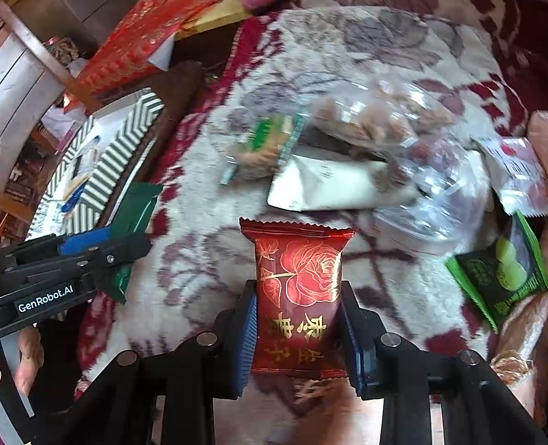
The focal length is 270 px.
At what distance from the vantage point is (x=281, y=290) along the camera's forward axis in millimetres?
105

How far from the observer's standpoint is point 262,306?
0.104 meters

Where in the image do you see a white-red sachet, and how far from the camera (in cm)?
(520,172), 12.6 cm

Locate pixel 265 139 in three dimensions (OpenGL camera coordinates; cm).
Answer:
(-0.7, 6.1, -19.2)

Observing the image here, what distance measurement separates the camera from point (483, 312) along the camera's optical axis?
4.98 inches

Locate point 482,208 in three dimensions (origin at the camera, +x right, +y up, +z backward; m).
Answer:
(0.113, 0.007, -0.115)

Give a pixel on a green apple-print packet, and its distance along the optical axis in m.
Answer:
(505, 270), 0.113 m

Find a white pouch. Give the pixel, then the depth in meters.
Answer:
(326, 182), 0.182 meters

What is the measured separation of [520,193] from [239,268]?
21.0 centimetres

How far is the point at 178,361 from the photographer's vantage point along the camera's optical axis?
0.067 m

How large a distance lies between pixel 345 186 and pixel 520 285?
0.441 feet

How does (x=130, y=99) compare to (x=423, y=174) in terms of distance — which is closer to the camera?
(x=423, y=174)

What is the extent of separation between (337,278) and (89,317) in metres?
0.310

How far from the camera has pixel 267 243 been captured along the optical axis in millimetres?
112

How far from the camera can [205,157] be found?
26.5cm

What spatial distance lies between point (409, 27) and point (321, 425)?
414 mm

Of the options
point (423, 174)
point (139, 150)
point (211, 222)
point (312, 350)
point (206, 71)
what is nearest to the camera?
point (312, 350)

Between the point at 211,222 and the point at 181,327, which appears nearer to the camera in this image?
the point at 181,327

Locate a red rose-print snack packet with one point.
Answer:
(297, 296)

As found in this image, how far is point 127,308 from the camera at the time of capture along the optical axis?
0.229m

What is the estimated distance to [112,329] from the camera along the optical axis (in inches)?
9.04
